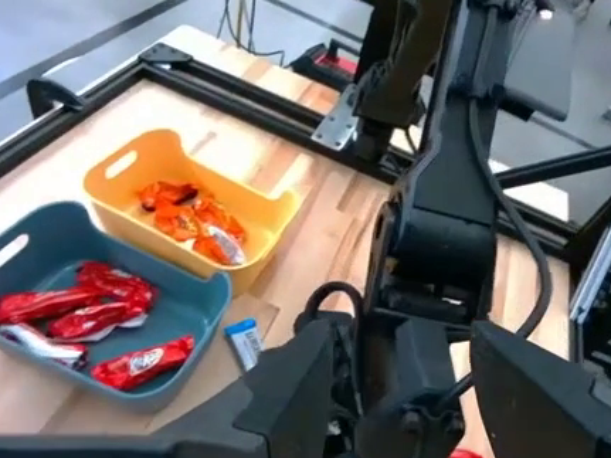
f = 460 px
| forward distance from the gripper tips along the tool axis to the lone blue-and-white candy at x=244, y=342 | 0.317 m |
| lateral correction for the lone blue-and-white candy at x=244, y=342 | left 0.131 m |
| Up/down (gripper camera) from the tool axis to the lone blue-and-white candy at x=244, y=342 | down |
